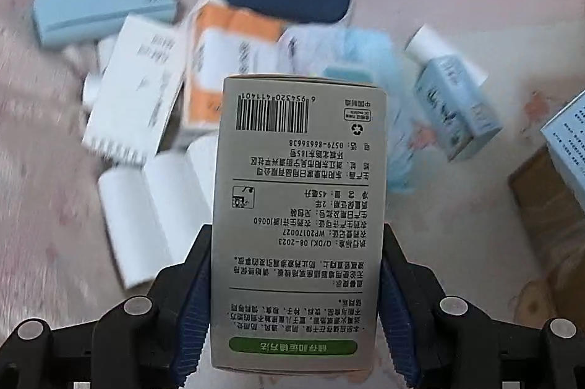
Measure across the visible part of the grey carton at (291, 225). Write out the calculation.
Physical size ≈ 4.9 cm
Opposite edges: (212, 221), (383, 230)
Size in pixels = √((383 - 212)² + (230 - 221)²) = 171 px
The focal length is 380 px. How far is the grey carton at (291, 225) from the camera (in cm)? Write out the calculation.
Distance = focal length × physical size / size in pixels = 380 × 4.9 / 171 = 10.9 cm
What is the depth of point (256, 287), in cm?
10.0
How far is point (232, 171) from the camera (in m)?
0.10
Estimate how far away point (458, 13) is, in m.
0.44
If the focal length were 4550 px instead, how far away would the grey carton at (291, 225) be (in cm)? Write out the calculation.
Distance = focal length × physical size / size in pixels = 4550 × 4.9 / 171 = 130.4 cm
